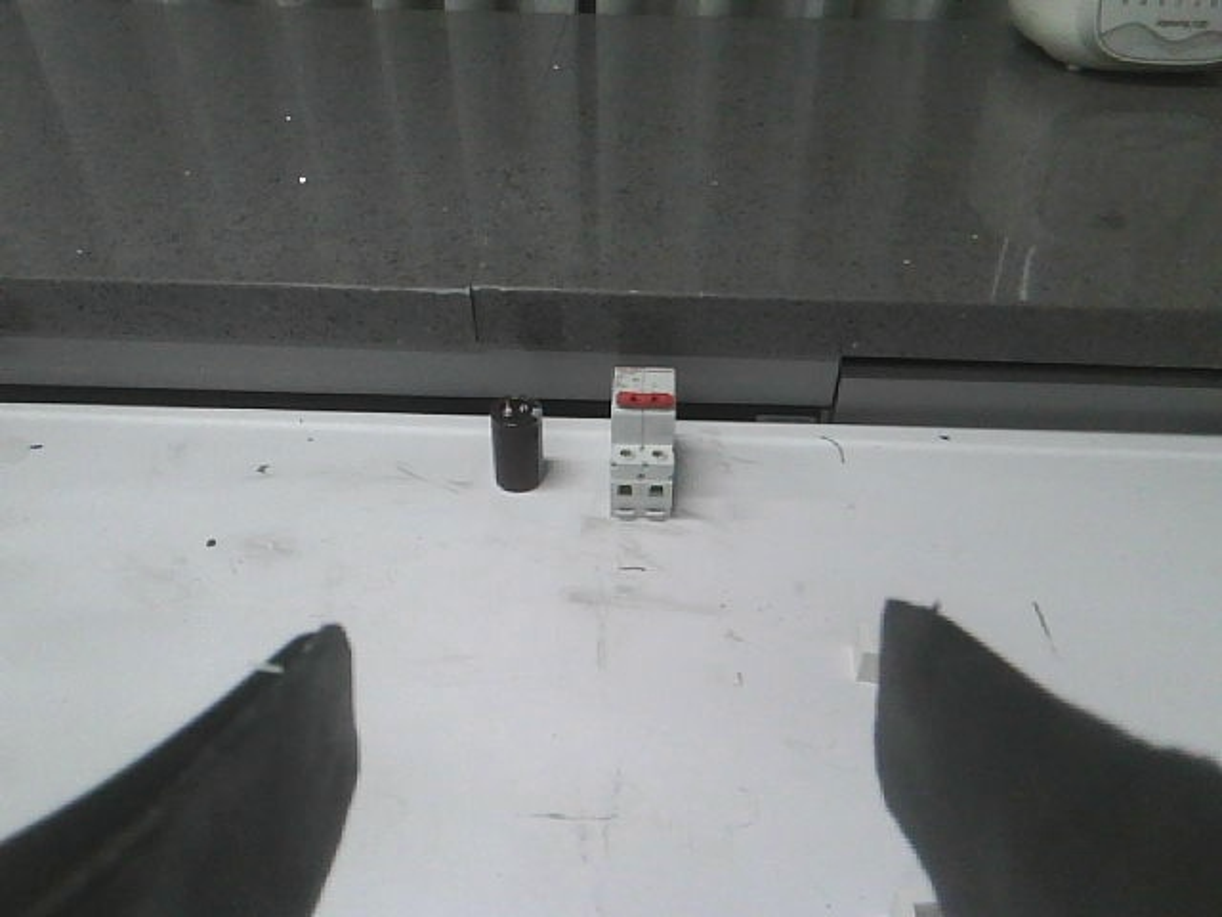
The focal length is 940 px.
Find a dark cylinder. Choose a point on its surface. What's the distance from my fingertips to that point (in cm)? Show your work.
Where the fingertips would meet: pixel (629, 694), depth ~ 11.7 cm
Dark cylinder: pixel (516, 415), depth ~ 53.3 cm
Ahead = object depth - fingertip depth = 53.3 - 11.7 = 41.6 cm
Right of the fingertips ~ -5.3 cm
Down from the fingertips ~ -4.4 cm
Distance = sqrt(ahead**2 + right**2 + down**2) = sqrt(41.6**2 + (-5.3)**2 + (-4.4)**2) = 42.2 cm
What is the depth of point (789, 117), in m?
0.79
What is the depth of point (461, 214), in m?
0.64
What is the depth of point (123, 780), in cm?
8.1
